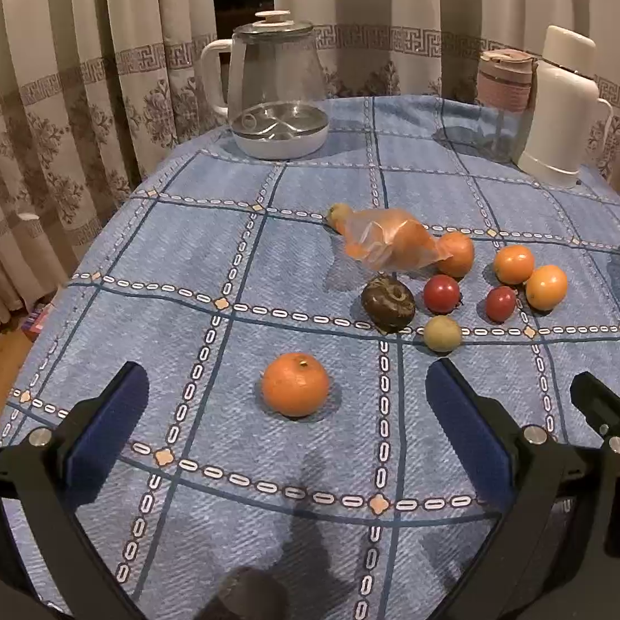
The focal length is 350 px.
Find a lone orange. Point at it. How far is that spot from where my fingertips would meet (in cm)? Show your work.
Where the fingertips would meet: at (285, 354), depth ≈ 13.1 cm
Lone orange: at (296, 383), depth ≈ 18.6 cm
Ahead = object depth − fingertip depth = 18.6 − 13.1 = 5.5 cm
Right of the fingertips ≈ 0.6 cm
Down from the fingertips ≈ 3.2 cm
Straight-line distance = √(ahead² + right² + down²) = √(5.5² + 0.6² + 3.2²) = 6.4 cm
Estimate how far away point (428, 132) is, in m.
0.520
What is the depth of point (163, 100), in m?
0.562
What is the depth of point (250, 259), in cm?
30.6
